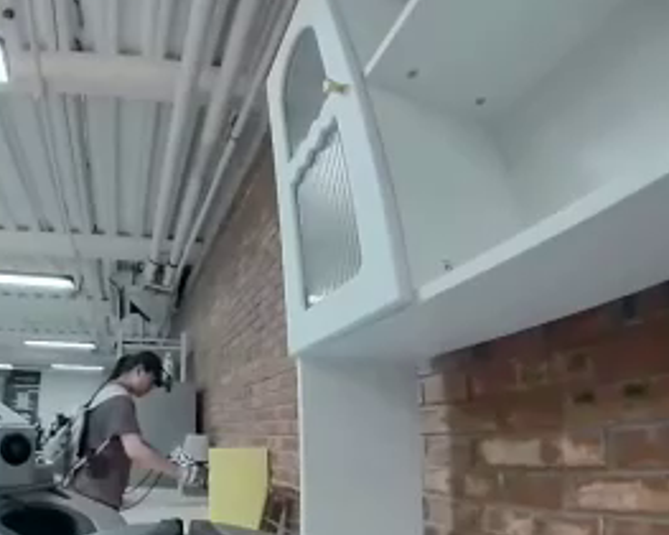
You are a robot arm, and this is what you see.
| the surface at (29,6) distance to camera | 1.22m. |
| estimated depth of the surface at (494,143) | 0.63m. |
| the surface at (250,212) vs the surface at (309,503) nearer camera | The surface at (309,503). |
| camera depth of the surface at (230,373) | 2.04m. |
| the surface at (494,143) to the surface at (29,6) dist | 1.89m. |
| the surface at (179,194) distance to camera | 2.38m. |
